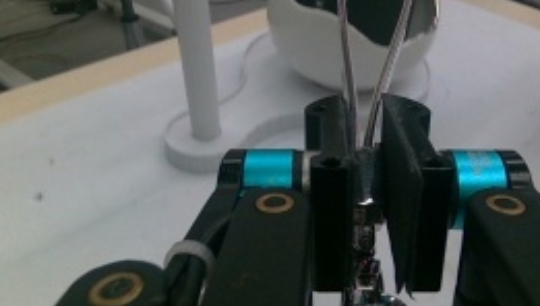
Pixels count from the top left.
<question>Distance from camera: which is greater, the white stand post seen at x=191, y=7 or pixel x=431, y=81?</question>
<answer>pixel x=431, y=81</answer>
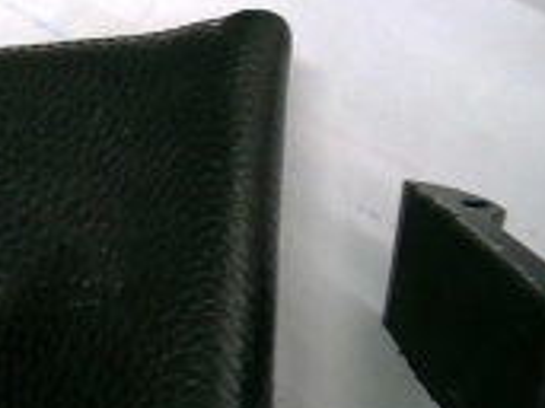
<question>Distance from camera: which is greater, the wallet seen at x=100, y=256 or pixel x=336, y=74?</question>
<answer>pixel x=336, y=74</answer>
